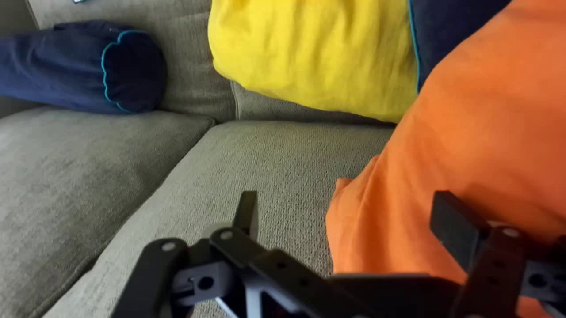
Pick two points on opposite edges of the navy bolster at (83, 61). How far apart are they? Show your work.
Real span ≈ 17.9 cm
Edge pixels: (83, 21), (83, 111)
Apparent span = 111 - 21 = 90 px
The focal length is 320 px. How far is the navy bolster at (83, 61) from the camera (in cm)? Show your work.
Distance from the camera = focal length * real span / apparent span = 320 * 17.9 / 90 = 63.6 cm
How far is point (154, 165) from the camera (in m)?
0.550
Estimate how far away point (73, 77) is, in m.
0.597
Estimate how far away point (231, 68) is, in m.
0.486
